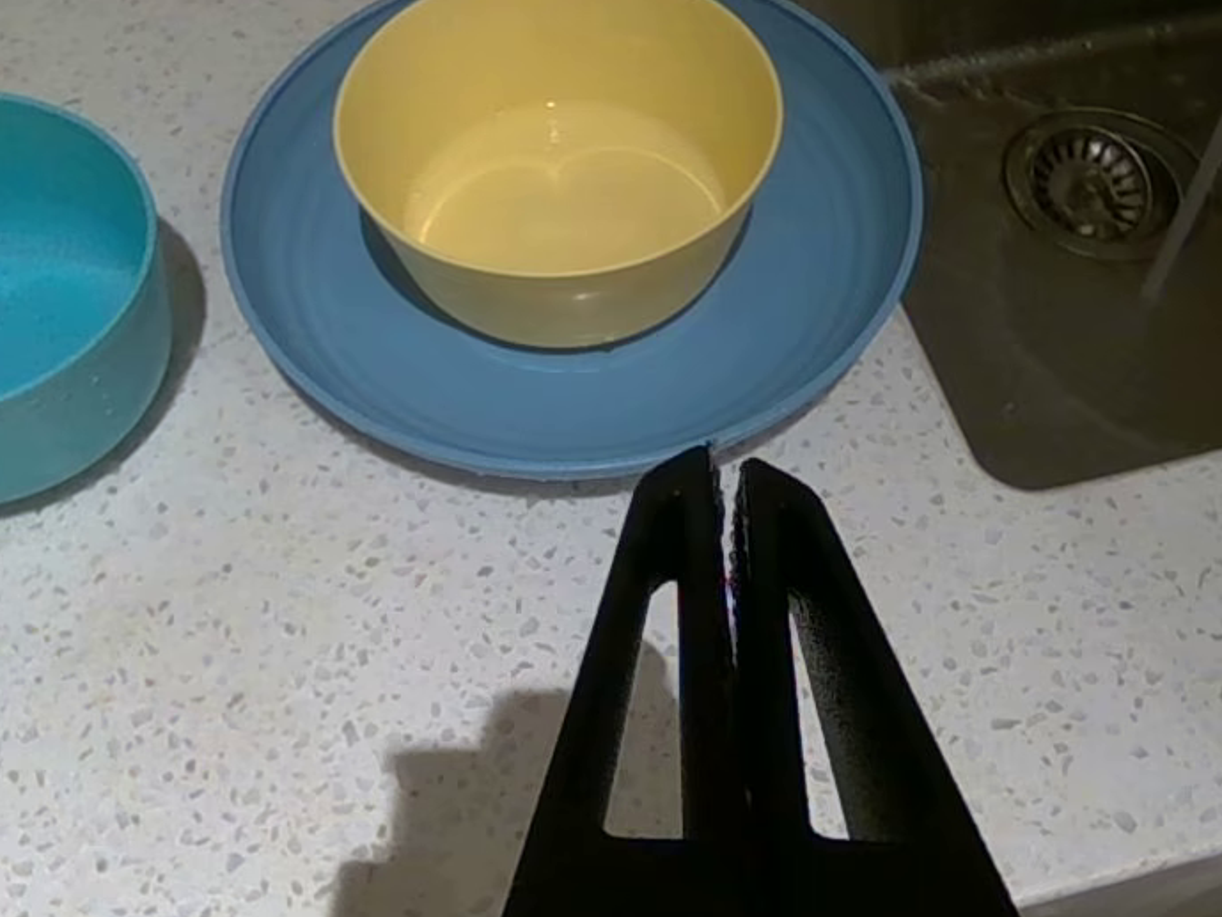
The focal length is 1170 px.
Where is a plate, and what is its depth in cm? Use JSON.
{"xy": [485, 407], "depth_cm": 33.4}
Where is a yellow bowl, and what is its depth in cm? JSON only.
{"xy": [556, 117], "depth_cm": 37.8}
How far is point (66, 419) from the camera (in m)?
0.298
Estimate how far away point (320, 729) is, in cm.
29.5
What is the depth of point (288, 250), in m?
0.346
